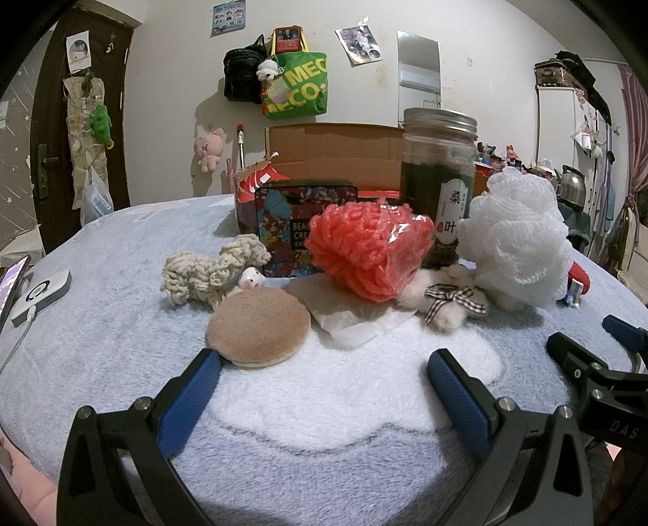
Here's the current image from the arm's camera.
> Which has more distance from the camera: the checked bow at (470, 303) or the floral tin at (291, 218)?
The floral tin
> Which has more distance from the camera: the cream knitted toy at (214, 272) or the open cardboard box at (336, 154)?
The open cardboard box
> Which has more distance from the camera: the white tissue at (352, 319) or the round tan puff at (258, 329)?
The white tissue
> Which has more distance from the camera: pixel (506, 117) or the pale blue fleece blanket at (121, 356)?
Pixel (506, 117)
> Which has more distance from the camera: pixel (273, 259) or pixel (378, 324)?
Pixel (273, 259)
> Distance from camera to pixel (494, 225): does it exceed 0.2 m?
No
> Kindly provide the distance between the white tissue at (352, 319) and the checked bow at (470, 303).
0.069 m
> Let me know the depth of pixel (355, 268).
0.119 m
